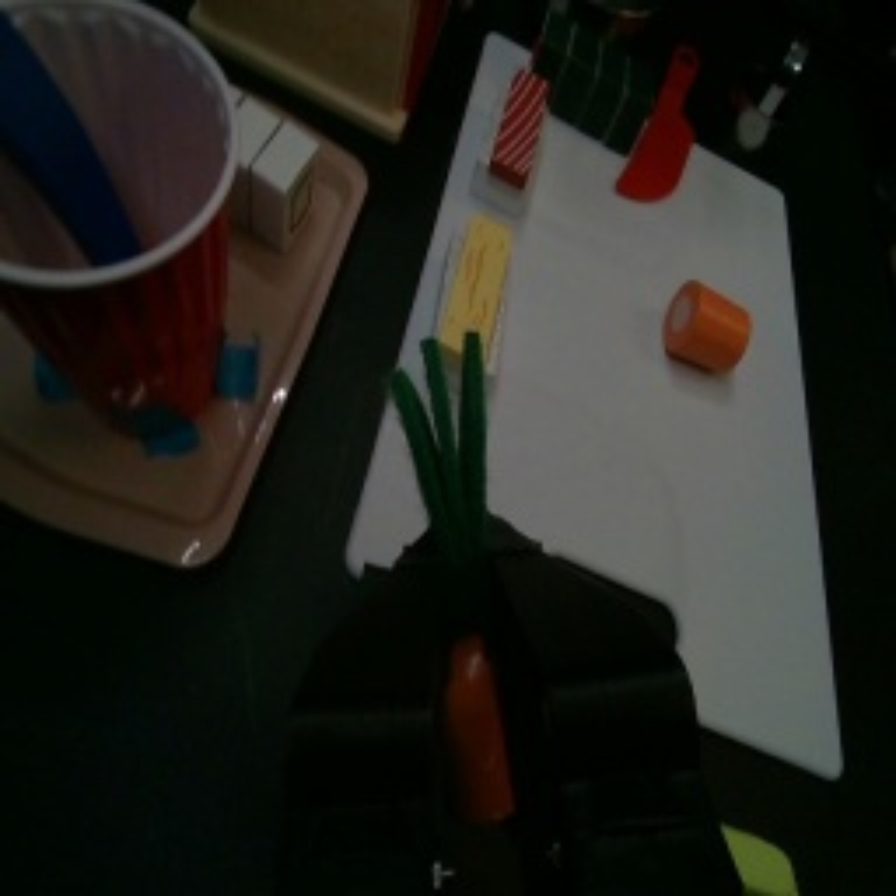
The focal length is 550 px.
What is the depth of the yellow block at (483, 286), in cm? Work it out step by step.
Actual span ≈ 2.7 cm
Opposite edges: (451, 280), (503, 290)
Span in the image = √((503 − 451)² + (290 − 280)²) = 53 px
Distance from the camera = focal length × actual span / span in the image = 550 × 2.7 / 53 = 28.0 cm
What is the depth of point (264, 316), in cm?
28.4
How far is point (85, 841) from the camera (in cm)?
20.0
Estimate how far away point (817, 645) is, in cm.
30.6
